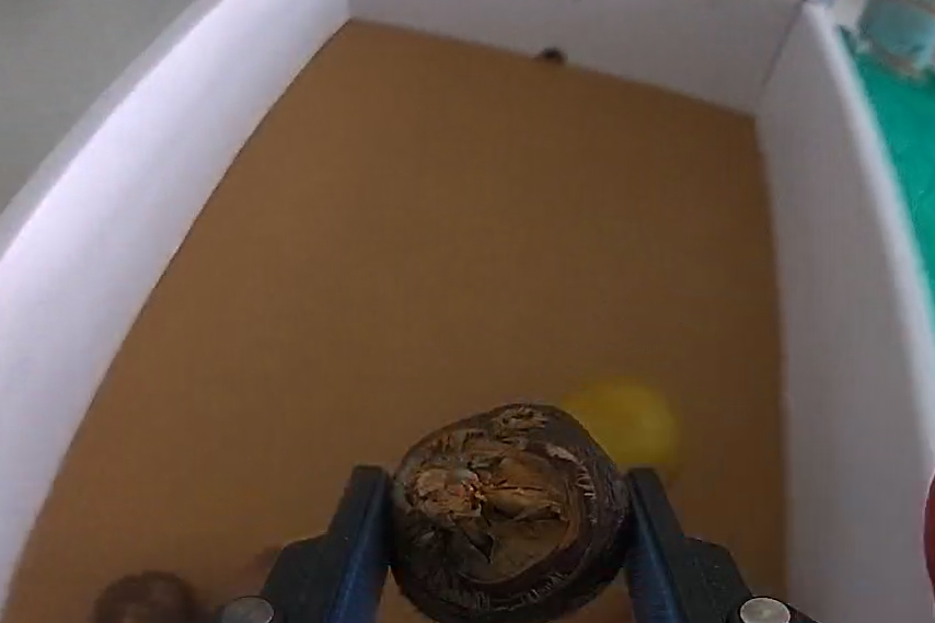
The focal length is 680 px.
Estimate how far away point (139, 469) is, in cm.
22.4
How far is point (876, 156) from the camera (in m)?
0.254
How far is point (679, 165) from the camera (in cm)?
36.9
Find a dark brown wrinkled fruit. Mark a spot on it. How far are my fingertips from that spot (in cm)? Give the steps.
Where the fingertips would meet: at (499, 486), depth: about 13.1 cm
Dark brown wrinkled fruit: at (511, 504), depth: about 10.1 cm
Ahead = object depth - fingertip depth = 10.1 - 13.1 = -3.0 cm
Right of the fingertips: about 0.2 cm
Down from the fingertips: about -0.5 cm
Distance = sqrt(ahead^2 + right^2 + down^2) = sqrt((-3.0)^2 + 0.2^2 + (-0.5)^2) = 3.0 cm
